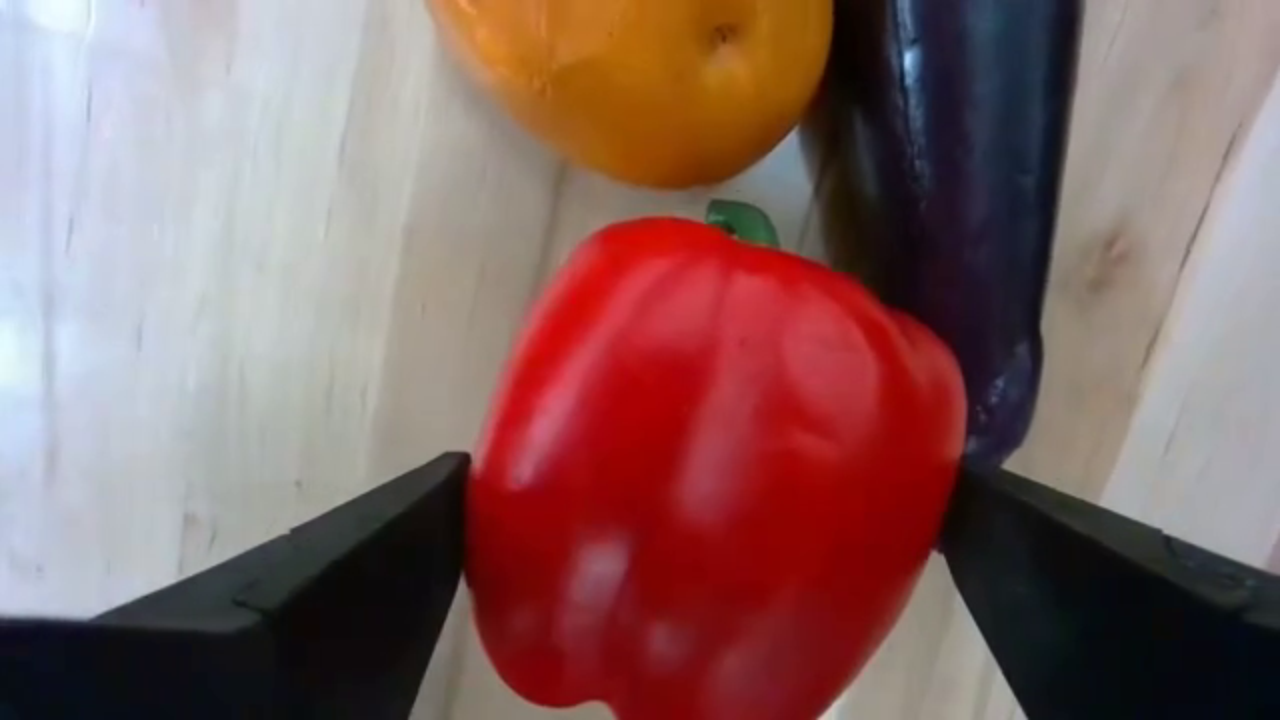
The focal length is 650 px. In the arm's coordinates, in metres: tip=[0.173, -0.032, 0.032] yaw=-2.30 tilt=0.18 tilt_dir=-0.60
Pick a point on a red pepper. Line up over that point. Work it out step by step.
Red pepper: pixel (723, 401)
Spot straight below the gripper: (705, 479)
Error right in the image ≈ 0.000 m
Error up in the image ≈ 0.019 m
Image right, in the arm's axes = (cos(yaw), sin(yaw)) = (cos(-2.30), sin(-2.30)) = (-0.666, -0.746)
Image up, in the arm's axes = (-sin(yaw), cos(yaw)) = (0.746, -0.666)
Move = error right × image right + error up × image up = 0.000 × (-0.666, -0.746) + 0.019 × (0.746, -0.666) = (0.014, -0.013) m
Target = tip + move = (0.173, -0.032) + (0.014, -0.013) = (0.187, -0.045) m
Distance to move = √(0.014² + (-0.013)²) = 0.019 m
Lined up before the move (within 0.02 m)? 0.019 < 0.02, so yes
